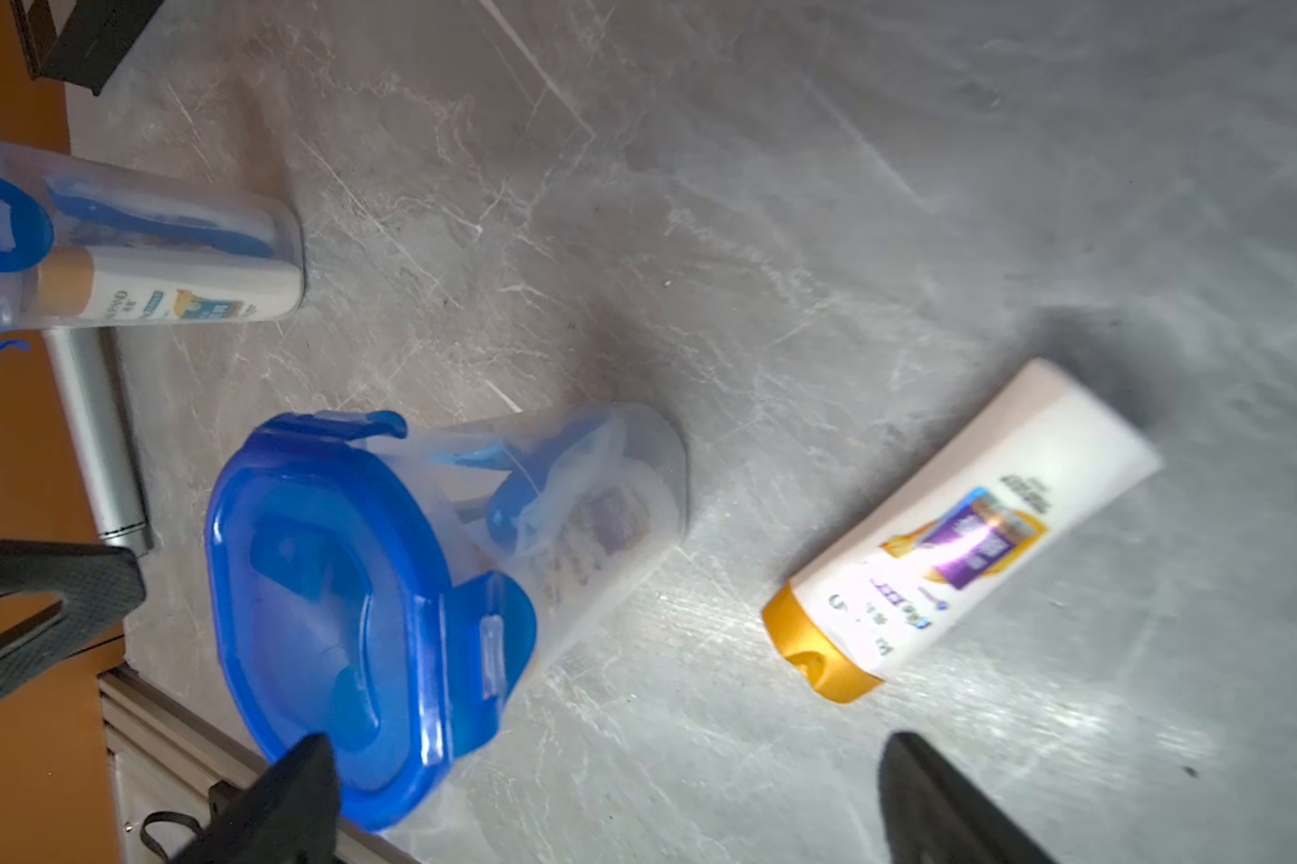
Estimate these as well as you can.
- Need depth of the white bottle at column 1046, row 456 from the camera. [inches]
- Roughly 6.5 in
